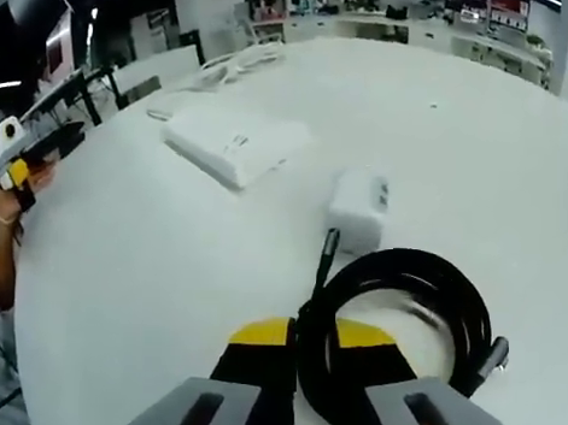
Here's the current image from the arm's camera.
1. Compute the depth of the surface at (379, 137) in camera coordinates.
9.7 in.
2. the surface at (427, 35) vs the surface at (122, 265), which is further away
The surface at (427, 35).
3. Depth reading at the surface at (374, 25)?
85.5 in.
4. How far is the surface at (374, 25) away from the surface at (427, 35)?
38.4 in.
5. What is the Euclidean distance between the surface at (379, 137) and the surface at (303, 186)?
4.2 in.
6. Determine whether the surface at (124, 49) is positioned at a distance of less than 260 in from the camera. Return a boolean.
True
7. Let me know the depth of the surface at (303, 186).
8.3 in.
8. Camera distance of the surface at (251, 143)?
8.7 in.
